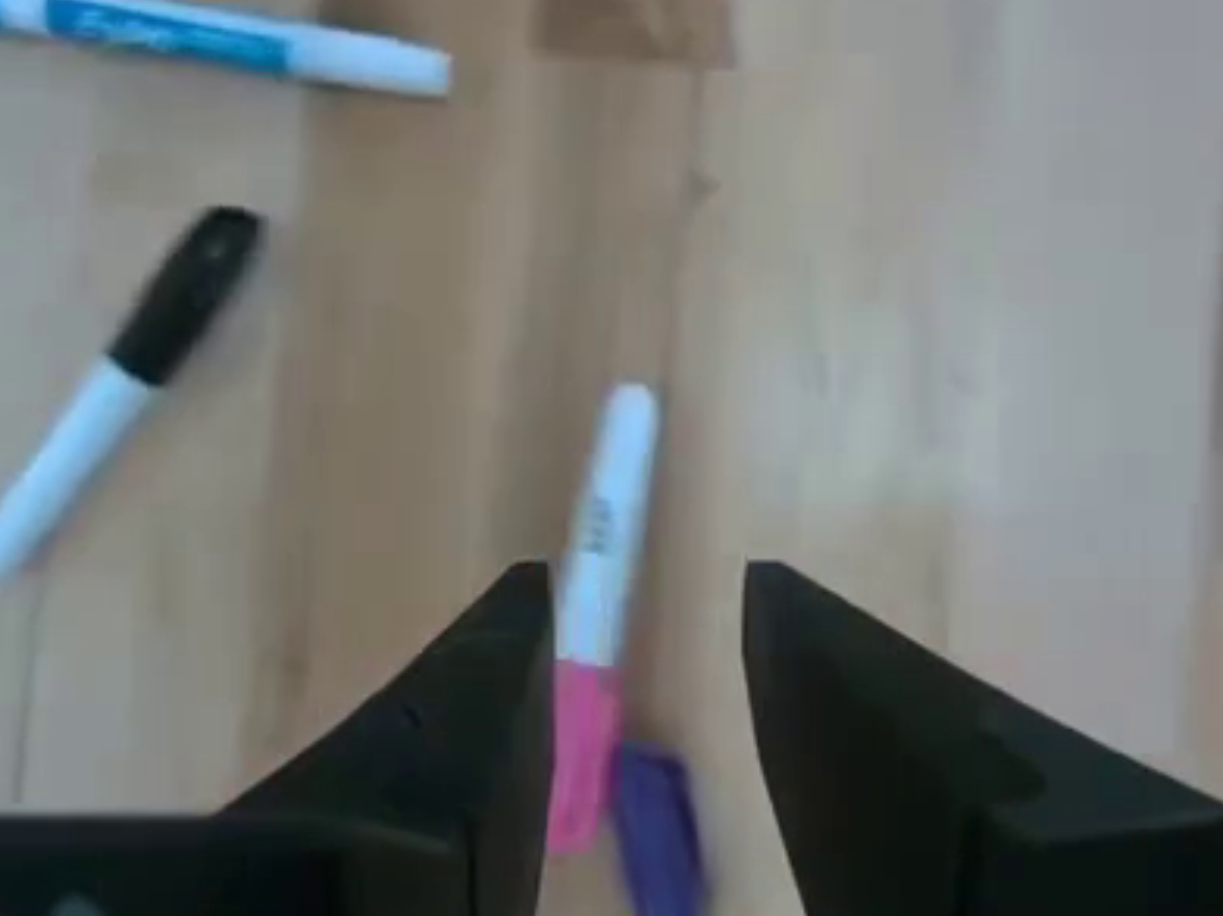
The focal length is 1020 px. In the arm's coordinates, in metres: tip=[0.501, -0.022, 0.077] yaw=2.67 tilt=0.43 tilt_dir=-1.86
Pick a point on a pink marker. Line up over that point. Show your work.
Pink marker: at (598, 567)
Going straight down, the gripper lands at: (642, 549)
Offset right in the picture ≈ -0.008 m
Offset up in the picture ≈ -0.003 m
Picture right, in the arm's axes = (cos(yaw), sin(yaw)) = (cos(2.67), sin(2.67)) = (-0.891, 0.454)
Picture up, in the arm's axes = (-sin(yaw), cos(yaw)) = (-0.454, -0.891)
Move = offset right * picture right + offset up * picture up = -0.008 * (-0.891, 0.454) + (-0.003) * (-0.454, -0.891) = (0.008, -0.001) m
New position = tip + move = (0.501, -0.022) + (0.008, -0.001) = (0.509, -0.023) m
Length of the move = sqrt(0.008^2 + (-0.001)^2) = 0.008 m
Lined up before moving (within 0.02 m)? 0.008 < 0.02, so yes
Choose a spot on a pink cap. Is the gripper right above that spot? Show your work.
Pink cap: at (586, 683)
Going straight down, the gripper lands at: (642, 549)
Offset right in the picture ≈ -0.011 m
Offset up in the picture ≈ -0.023 m
Picture right, in the arm's axes = (cos(yaw), sin(yaw)) = (cos(2.67), sin(2.67)) = (-0.891, 0.454)
Picture up, in the arm's axes = (-sin(yaw), cos(yaw)) = (-0.454, -0.891)
Move = offset right * picture right + offset up * picture up = -0.011 * (-0.891, 0.454) + (-0.023) * (-0.454, -0.891) = (0.020, 0.015) m
New position = tip + move = (0.501, -0.022) + (0.020, 0.015) = (0.521, -0.007) m
Length of the move = sqrt(0.020^2 + 0.015^2) = 0.025 m
Lined up (within 0.02 m)? 0.025 >= 0.02, so no
